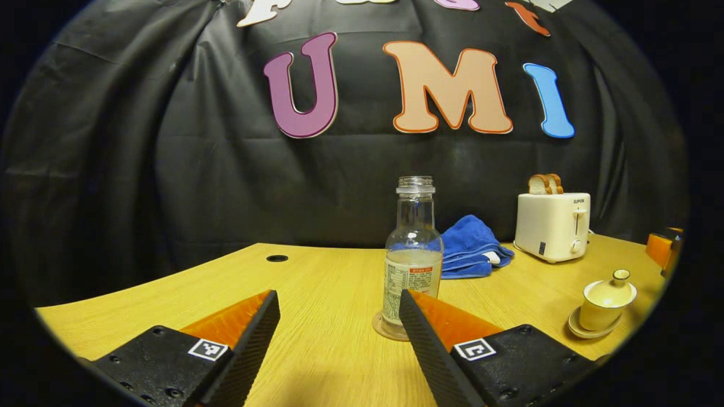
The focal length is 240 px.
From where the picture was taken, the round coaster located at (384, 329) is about 23.6 cm away.
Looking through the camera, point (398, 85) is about 53.9 cm away.
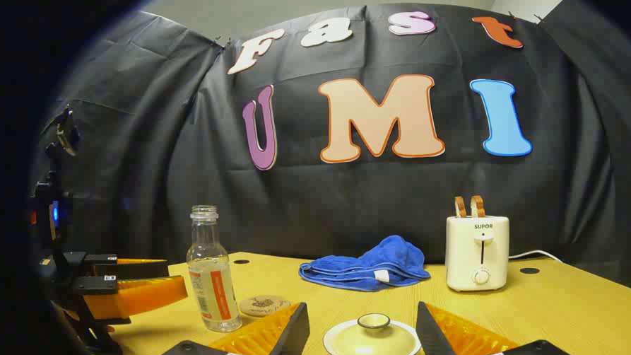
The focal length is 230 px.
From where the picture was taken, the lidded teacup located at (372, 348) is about 12.5 cm away.
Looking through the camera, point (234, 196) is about 86.7 cm away.
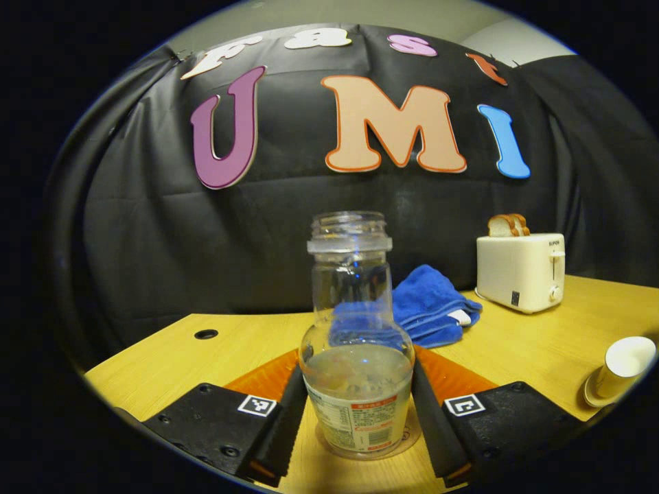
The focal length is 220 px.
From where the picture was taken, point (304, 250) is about 45.6 cm away.
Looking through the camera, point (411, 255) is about 45.7 cm away.
